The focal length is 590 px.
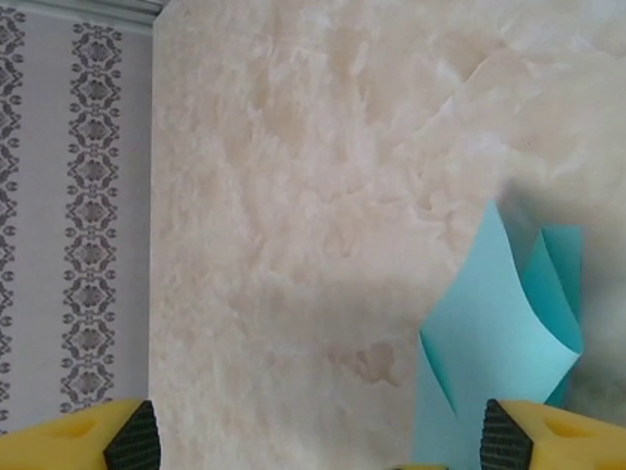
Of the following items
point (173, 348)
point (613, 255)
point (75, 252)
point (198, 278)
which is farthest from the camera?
point (75, 252)

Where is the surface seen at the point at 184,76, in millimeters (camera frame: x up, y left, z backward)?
(196, 160, -720)

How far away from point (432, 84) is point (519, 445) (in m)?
0.29

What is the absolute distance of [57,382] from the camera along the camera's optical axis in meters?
0.80

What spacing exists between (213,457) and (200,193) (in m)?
0.28

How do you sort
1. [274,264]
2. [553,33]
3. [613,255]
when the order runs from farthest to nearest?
[274,264]
[553,33]
[613,255]

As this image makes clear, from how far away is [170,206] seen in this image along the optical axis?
0.75m

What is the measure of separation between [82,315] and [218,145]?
1.191 ft

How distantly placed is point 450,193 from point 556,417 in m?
0.25

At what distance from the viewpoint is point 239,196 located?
571 mm

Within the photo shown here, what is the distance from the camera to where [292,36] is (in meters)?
0.48

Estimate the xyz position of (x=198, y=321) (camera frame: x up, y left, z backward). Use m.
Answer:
(-0.095, 0.126, -0.654)

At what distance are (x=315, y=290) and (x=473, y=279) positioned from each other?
0.18 metres

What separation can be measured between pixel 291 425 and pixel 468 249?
0.783 feet

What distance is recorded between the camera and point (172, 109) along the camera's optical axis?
757 mm

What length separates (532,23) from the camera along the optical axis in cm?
28.0

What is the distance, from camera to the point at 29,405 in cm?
78.3

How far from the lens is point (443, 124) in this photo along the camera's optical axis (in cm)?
33.3

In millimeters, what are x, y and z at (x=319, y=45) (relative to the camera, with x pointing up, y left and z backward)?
(147, -5, -447)

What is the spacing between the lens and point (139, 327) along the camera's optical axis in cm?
85.9

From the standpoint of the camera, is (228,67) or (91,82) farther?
(91,82)

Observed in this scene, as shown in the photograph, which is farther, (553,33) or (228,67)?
(228,67)

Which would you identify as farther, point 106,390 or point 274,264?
point 106,390
